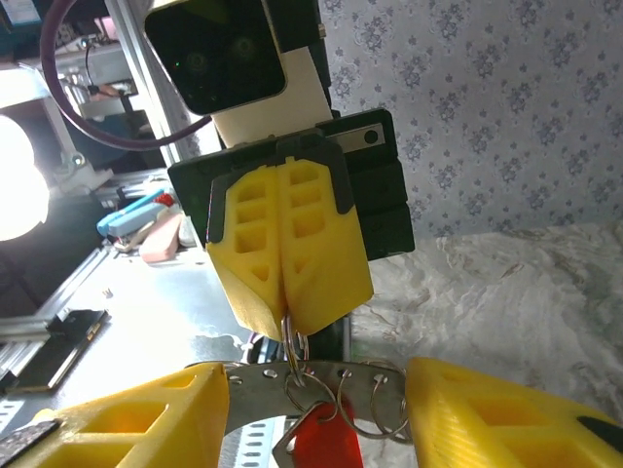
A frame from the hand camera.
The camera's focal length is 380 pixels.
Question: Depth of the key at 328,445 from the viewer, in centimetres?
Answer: Looks like 12.0 centimetres.

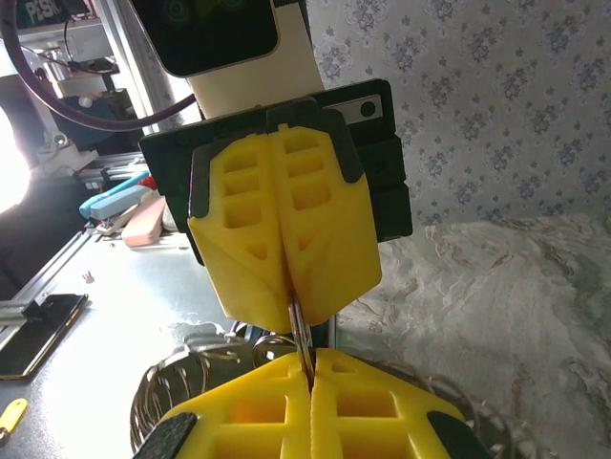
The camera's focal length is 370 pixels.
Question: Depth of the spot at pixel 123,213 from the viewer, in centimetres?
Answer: Looks like 83.9 centimetres.

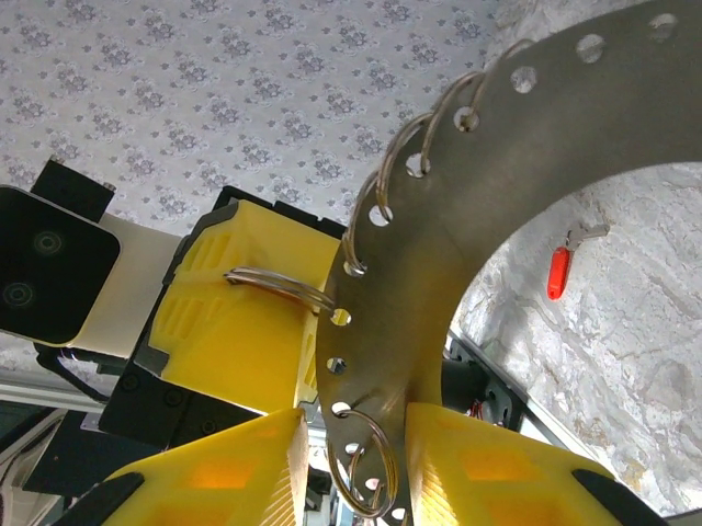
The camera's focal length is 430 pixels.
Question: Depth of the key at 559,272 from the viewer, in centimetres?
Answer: Looks like 37.9 centimetres.

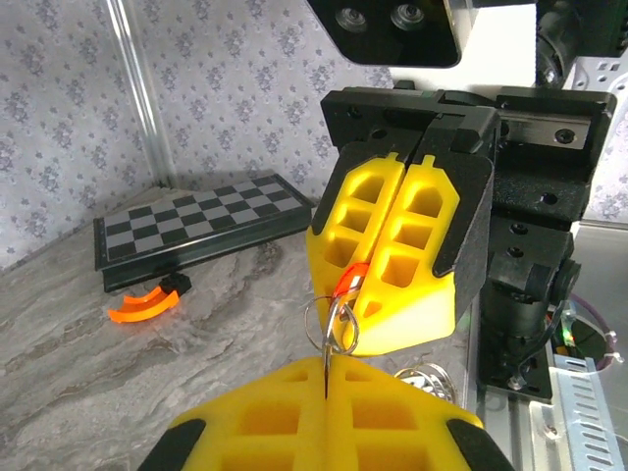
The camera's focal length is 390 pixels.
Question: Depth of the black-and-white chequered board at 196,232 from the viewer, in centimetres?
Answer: Looks like 62.2 centimetres.

